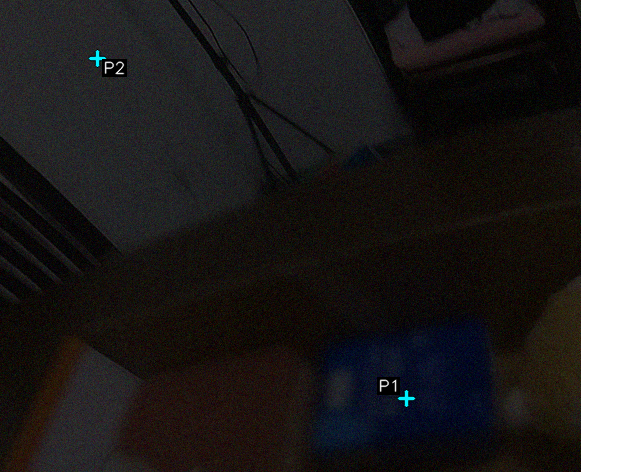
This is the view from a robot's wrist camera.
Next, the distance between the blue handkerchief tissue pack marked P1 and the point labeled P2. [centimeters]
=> 140.8 cm
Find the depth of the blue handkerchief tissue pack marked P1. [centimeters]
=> 19.8 cm
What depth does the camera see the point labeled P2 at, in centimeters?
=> 136.2 cm
